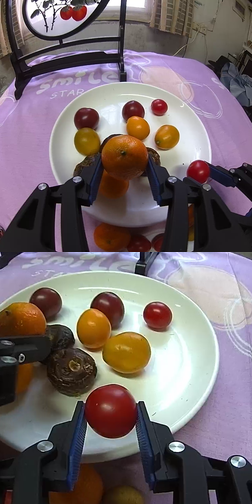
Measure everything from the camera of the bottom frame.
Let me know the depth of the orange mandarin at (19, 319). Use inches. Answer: About 5.0 inches
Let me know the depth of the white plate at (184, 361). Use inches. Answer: About 7.8 inches
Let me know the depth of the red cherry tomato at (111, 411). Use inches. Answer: About 4.1 inches
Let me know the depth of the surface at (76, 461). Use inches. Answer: About 3.1 inches
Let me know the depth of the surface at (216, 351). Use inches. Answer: About 6.8 inches
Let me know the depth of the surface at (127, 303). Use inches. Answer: About 10.0 inches
